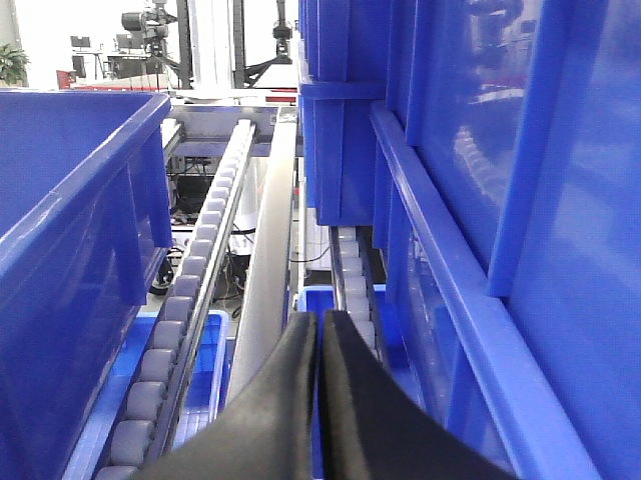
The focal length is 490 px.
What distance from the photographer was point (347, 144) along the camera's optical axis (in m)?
0.545

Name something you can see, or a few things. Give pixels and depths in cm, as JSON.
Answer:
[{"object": "steel rail", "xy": [271, 251], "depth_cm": 52.3}]

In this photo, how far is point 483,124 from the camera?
255 millimetres

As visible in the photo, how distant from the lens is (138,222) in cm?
46.0

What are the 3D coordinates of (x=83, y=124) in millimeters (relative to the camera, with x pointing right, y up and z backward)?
(-239, 100, -502)

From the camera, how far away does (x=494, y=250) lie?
21.1 centimetres

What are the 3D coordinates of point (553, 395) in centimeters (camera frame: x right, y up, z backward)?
(7.9, -5.9, -17.0)

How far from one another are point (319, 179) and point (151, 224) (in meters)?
0.191

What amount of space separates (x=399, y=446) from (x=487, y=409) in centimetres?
18.3

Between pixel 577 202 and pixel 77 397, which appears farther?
pixel 77 397

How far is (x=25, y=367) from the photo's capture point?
0.263 metres

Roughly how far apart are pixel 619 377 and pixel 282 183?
568 mm

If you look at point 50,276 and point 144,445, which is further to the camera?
point 144,445

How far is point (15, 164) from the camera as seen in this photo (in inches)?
20.43

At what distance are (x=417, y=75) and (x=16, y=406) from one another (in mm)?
323

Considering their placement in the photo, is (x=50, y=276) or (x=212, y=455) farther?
(x=50, y=276)

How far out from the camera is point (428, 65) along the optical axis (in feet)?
1.164

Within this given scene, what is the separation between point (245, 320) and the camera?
1.405ft
